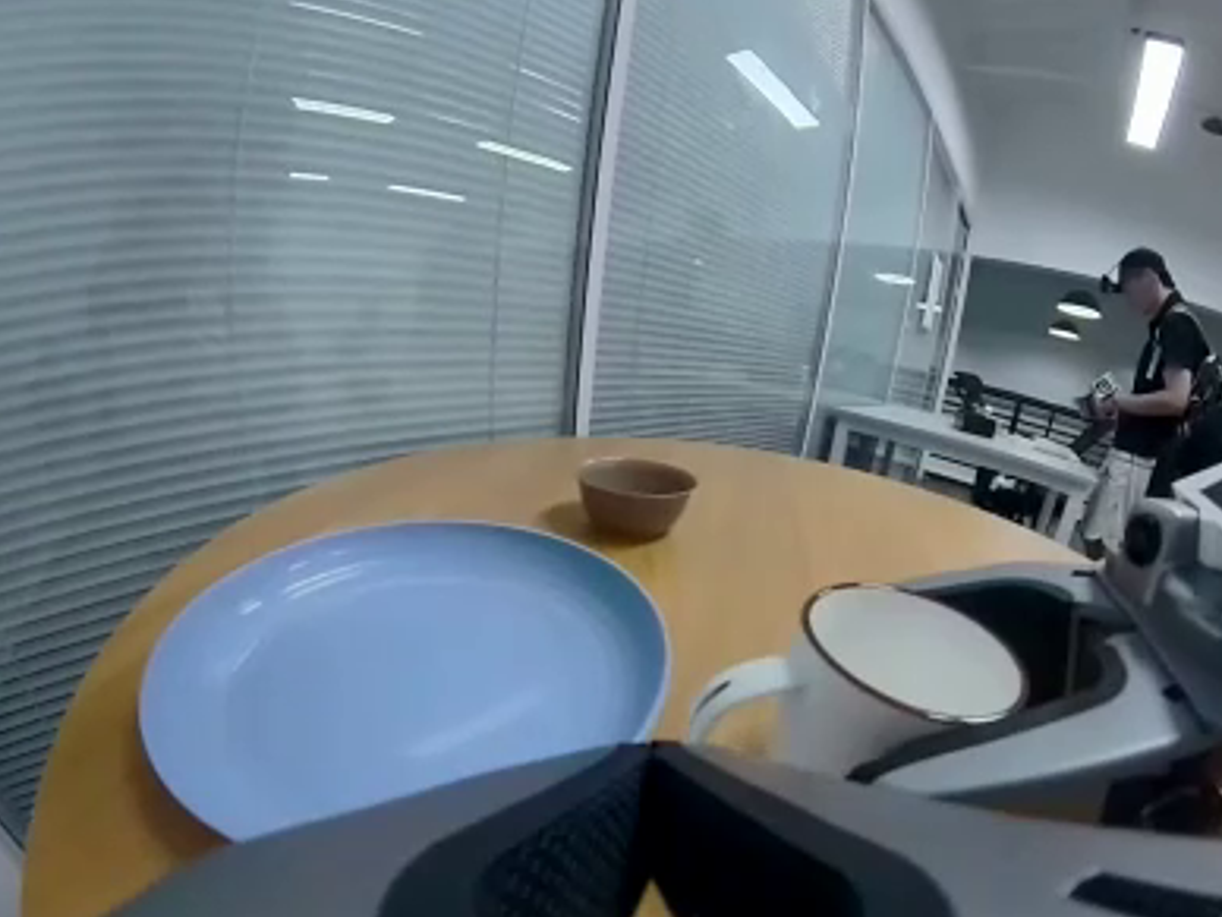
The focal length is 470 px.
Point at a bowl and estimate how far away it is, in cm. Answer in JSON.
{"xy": [634, 499], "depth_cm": 38.6}
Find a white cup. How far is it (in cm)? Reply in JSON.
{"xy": [861, 691], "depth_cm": 11.4}
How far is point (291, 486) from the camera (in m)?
0.543
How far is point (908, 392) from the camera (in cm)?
272.5
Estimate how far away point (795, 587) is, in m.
0.367
